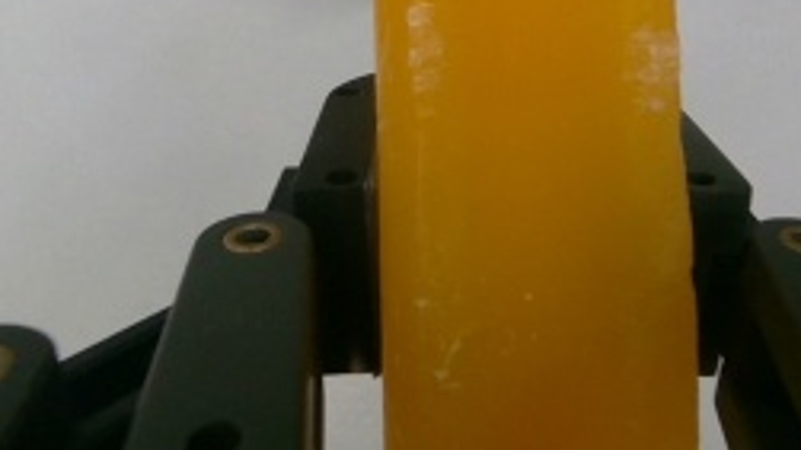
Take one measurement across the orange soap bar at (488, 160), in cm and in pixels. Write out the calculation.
Physical span ≈ 3.4 cm
Opposite edges: (377, 164), (680, 155)
Apparent span = sqrt((680 - 377)^2 + (164 - 155)^2) = 303 px
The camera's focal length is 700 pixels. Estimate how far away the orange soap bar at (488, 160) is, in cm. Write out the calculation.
Depth = focal length * physical span / apparent span = 700 * 3.4 / 303 = 7.9 cm
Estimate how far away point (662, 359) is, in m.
0.08
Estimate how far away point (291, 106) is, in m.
0.24
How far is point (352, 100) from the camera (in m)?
0.11
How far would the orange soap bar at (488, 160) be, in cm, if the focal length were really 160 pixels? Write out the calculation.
Depth = focal length * physical span / apparent span = 160 * 3.4 / 303 = 1.8 cm
